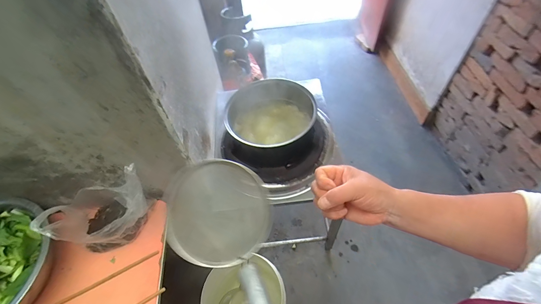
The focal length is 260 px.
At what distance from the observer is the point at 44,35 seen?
0.382m

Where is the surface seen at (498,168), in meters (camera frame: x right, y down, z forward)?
(1.056, 0.077, 1.203)

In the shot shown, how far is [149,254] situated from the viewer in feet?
2.193

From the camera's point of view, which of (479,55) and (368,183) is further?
(479,55)

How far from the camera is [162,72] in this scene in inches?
20.80

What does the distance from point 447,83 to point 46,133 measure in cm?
173.0

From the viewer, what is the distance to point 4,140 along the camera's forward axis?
51.8 cm

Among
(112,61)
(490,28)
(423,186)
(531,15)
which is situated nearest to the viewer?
(112,61)

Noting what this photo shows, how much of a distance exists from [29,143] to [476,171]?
1.776m

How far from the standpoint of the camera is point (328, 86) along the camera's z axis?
6.702 feet

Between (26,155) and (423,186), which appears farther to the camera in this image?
(423,186)

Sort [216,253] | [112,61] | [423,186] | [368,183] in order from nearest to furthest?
[368,183]
[112,61]
[216,253]
[423,186]

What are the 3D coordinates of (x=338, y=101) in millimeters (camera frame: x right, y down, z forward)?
(512, -378, 1944)

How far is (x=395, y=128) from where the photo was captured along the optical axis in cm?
171.2

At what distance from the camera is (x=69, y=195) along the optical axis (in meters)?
0.699

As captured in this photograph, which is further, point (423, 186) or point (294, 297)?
point (423, 186)

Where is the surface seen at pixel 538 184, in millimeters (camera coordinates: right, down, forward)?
(1043, 128, 1013)

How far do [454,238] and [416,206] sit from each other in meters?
0.068

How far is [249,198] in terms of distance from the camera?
0.528 m

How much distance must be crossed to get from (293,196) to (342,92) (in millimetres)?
1415

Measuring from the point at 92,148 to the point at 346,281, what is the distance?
1200mm

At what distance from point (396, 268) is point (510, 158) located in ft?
2.263

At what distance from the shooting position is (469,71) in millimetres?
1289
